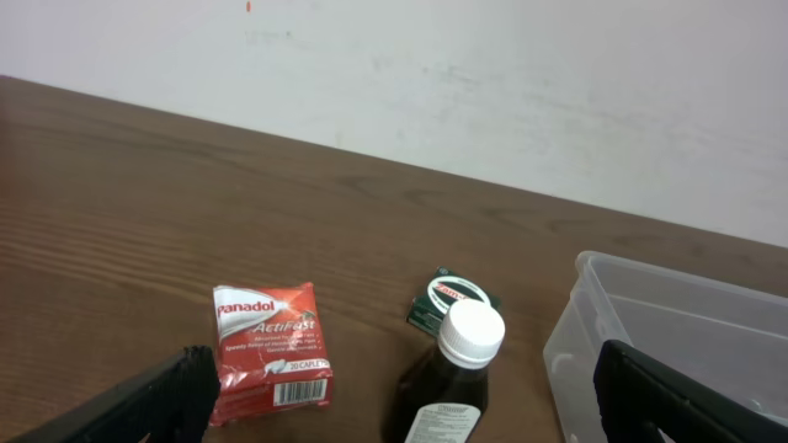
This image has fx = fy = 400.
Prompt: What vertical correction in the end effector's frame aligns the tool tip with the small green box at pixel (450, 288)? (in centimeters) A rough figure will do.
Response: 13 centimeters down.

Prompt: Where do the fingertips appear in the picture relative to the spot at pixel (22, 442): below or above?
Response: Above.

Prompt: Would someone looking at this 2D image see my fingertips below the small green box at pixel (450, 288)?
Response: Yes.

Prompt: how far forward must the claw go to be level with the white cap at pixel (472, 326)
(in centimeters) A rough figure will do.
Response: About 8 centimeters.

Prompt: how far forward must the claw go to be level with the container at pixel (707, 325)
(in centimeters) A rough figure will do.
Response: About 18 centimeters.

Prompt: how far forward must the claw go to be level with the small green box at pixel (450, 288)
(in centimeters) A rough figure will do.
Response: About 22 centimeters.

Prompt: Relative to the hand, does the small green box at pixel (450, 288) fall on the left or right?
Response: Right.

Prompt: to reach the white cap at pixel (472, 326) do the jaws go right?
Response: Yes.

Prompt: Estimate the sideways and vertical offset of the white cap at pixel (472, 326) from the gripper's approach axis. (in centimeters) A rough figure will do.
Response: 4 centimeters right, 6 centimeters down.

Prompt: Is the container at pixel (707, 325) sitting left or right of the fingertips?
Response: Right.

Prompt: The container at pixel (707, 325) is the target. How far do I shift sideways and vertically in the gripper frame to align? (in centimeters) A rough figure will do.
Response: 25 centimeters right, 15 centimeters down.

